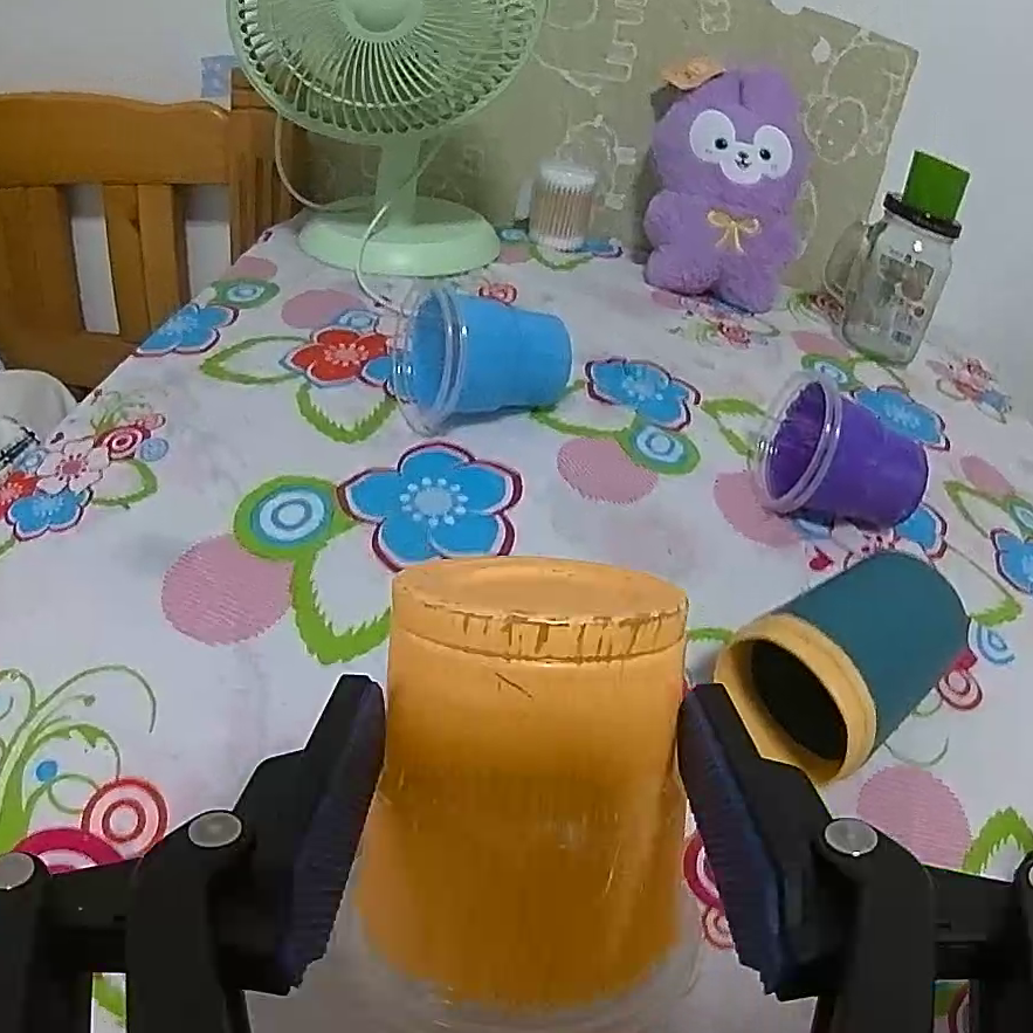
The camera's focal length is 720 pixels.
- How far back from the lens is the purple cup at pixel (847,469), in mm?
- I'd estimate 331 millimetres.
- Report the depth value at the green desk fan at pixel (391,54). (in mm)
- Around 395 millimetres.
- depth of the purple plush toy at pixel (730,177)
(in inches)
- It's roughly 21.1 inches from the lens.
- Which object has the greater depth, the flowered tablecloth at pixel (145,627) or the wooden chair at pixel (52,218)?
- I'd go with the wooden chair.
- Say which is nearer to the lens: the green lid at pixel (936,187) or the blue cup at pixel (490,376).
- The blue cup is the nearer one.
